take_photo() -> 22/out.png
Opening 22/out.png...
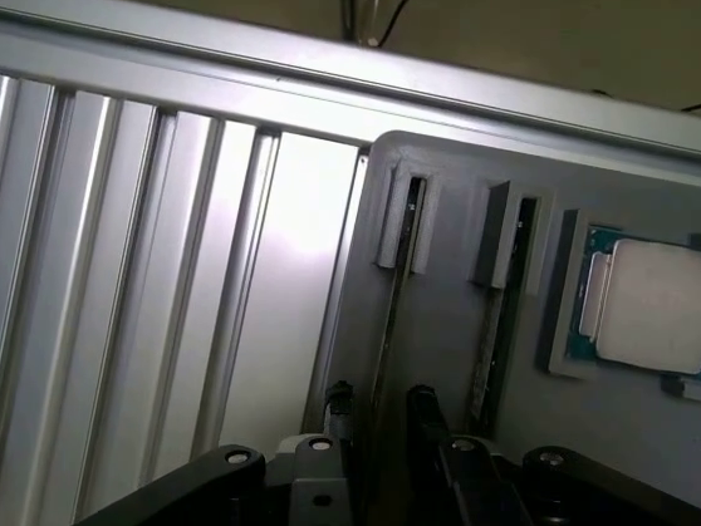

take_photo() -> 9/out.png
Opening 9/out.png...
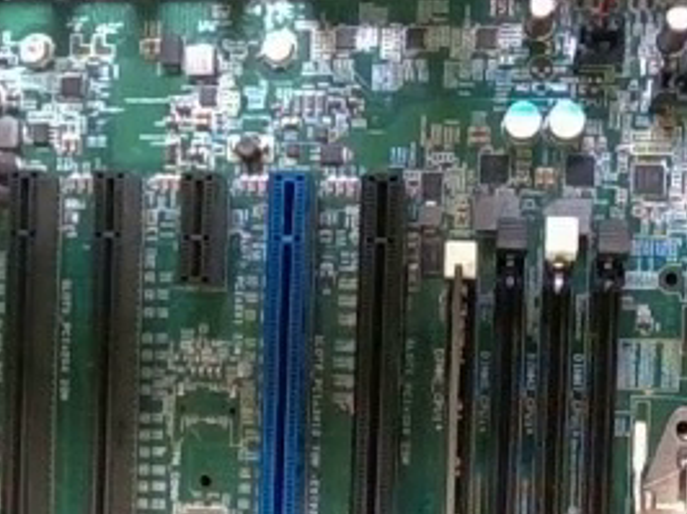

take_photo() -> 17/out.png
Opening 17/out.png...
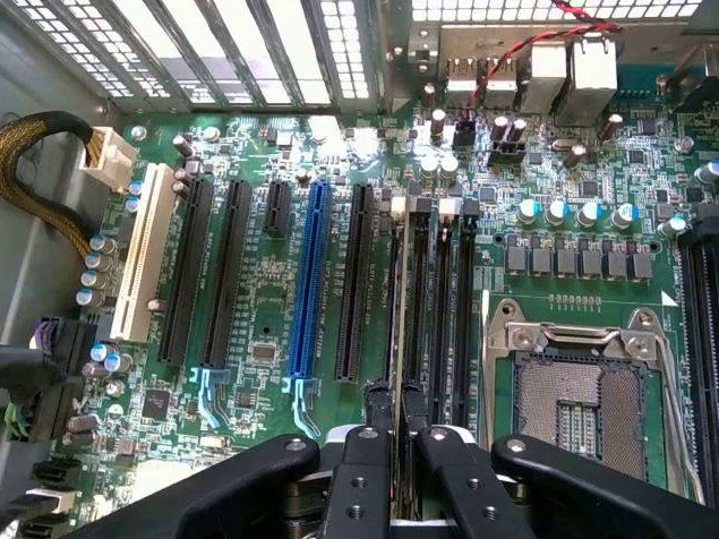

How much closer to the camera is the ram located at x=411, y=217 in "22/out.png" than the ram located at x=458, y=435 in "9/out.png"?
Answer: 60 millimetres.
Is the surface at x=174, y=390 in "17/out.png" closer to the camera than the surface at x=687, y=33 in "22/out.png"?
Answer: Yes.
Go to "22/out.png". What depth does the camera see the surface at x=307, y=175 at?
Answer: 186 millimetres.
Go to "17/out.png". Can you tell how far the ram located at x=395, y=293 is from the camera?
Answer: 196 millimetres.
